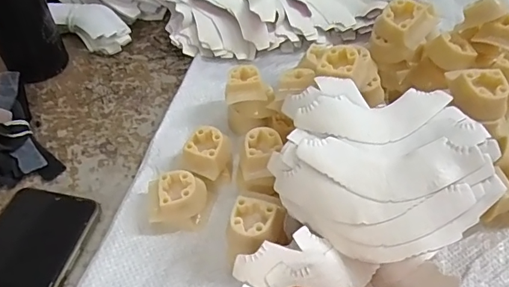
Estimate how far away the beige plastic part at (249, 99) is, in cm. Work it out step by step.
Edge pixels: (243, 64), (243, 134)
Actual span ≈ 6.5 cm
Span in the image = 134 − 64 = 70 px
Focal length ≈ 450 px
Distance = focal length × actual span / span in the image = 450 × 6.5 / 70 = 41.8 cm
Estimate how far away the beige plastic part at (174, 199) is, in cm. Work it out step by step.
Edge pixels: (149, 194), (207, 194)
Actual span ≈ 4.7 cm
Span in the image = 207 − 149 = 58 px
Distance = focal length × actual span / span in the image = 450 × 4.7 / 58 = 36.5 cm
